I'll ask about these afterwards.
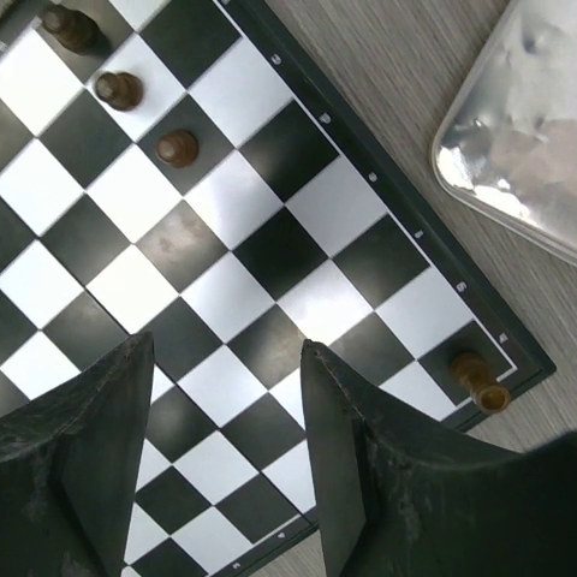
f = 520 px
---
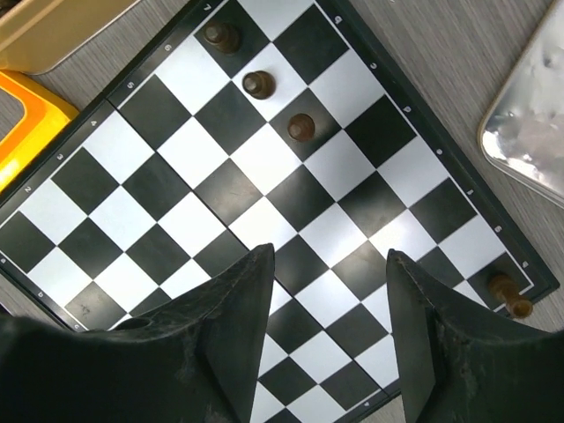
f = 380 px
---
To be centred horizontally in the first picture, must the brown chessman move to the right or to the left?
Right
